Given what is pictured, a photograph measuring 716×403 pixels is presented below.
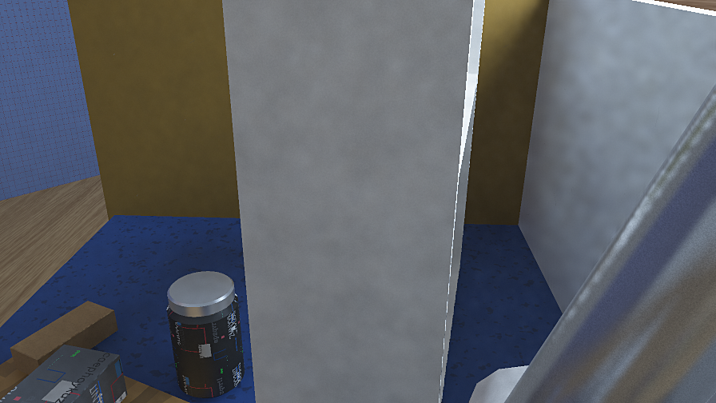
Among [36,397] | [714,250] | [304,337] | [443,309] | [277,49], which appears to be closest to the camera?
[714,250]

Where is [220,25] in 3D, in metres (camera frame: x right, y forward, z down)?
(-0.206, 0.845, -0.263)

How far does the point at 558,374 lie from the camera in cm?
27.8

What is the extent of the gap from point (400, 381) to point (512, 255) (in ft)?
1.506

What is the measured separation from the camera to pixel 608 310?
0.255 meters

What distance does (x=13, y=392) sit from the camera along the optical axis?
51.1cm

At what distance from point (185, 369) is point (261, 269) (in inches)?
7.58

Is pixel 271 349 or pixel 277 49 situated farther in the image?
pixel 271 349

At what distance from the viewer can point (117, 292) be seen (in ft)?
2.492

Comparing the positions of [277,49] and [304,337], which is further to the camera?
[304,337]

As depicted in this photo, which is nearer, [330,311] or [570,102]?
[330,311]

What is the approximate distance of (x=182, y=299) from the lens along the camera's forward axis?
54.0cm

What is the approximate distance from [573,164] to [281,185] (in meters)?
0.433

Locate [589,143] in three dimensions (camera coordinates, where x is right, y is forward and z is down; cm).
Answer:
(26.5, 64.6, -6.6)

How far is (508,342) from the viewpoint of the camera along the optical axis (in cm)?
66.9

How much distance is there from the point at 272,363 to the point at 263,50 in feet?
0.853

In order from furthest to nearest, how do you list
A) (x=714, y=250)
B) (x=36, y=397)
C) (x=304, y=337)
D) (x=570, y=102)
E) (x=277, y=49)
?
(x=570, y=102)
(x=36, y=397)
(x=304, y=337)
(x=277, y=49)
(x=714, y=250)

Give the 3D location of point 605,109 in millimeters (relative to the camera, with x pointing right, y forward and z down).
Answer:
(265, 603, -99)

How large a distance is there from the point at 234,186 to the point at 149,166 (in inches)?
5.66

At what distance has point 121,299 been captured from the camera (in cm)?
74.4

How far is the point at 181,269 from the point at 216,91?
282 mm

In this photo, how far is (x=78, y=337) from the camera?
2.063ft

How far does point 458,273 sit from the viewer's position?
0.788 m
